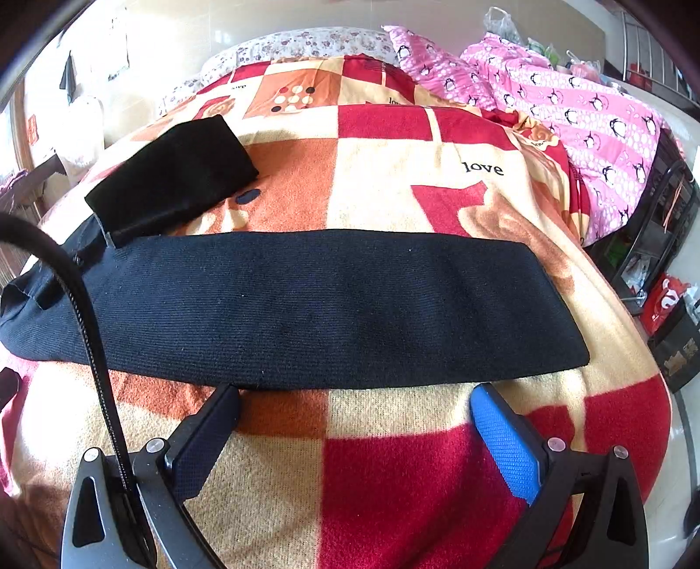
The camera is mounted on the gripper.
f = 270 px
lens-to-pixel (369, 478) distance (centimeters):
9
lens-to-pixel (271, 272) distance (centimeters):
15
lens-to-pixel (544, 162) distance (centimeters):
38
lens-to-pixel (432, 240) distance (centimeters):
17
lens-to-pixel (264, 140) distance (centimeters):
30
